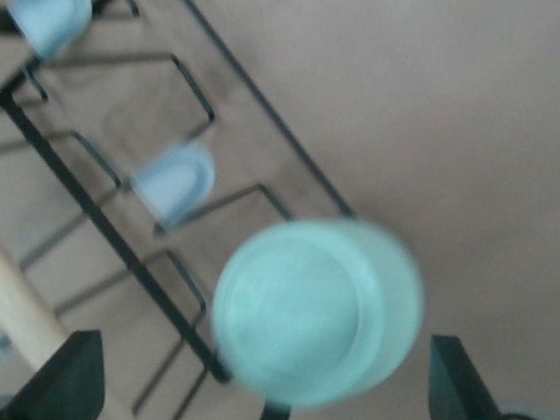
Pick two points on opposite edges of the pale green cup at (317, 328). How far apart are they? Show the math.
Real size ≈ 7.0 cm
Edges: (312, 221), (322, 404)
Apparent size = √((322 − 312)² + (404 − 221)²) = 183 px
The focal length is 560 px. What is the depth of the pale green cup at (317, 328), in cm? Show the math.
Depth = focal length × real size ÷ apparent size = 560 × 7.0 ÷ 183 = 21.4 cm
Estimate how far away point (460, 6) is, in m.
0.299
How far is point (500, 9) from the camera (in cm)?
29.6
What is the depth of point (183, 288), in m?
0.351
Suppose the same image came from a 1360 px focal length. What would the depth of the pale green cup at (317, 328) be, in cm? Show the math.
Depth = focal length × real size ÷ apparent size = 1360 × 7.0 ÷ 183 = 52.0 cm
